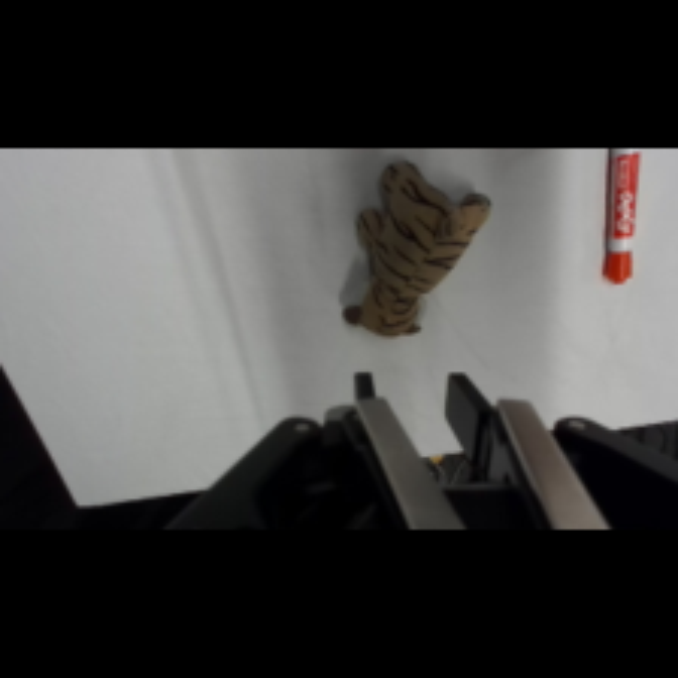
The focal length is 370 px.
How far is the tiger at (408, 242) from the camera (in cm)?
32.2
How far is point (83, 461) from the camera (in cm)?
42.1
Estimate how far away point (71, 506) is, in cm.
44.4
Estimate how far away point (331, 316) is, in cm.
36.0
